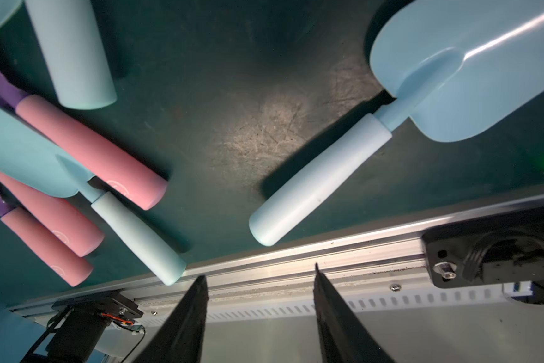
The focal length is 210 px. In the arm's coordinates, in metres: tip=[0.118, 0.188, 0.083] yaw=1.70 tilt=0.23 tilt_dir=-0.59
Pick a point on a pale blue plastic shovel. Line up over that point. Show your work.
Pale blue plastic shovel: pixel (466, 52)
Spot straight below the gripper: (271, 203)
Offset right in the image: about 0.078 m
Offset up in the image: about 0.082 m
Image right, in the arm's axes = (cos(yaw), sin(yaw)) = (cos(1.70), sin(1.70)) = (-0.129, 0.992)
Image up, in the arm's axes = (-sin(yaw), cos(yaw)) = (-0.992, -0.129)
Move = offset right * image right + offset up * image up = 0.078 * (-0.129, 0.992) + 0.082 * (-0.992, -0.129) = (-0.091, 0.067) m
New position = tip + move = (0.118, 0.188) + (-0.091, 0.067) = (0.027, 0.255) m
Length of the move = sqrt((-0.091)^2 + 0.067^2) = 0.113 m
Lined up already (within 0.02 m)? 0.113 >= 0.02, so no
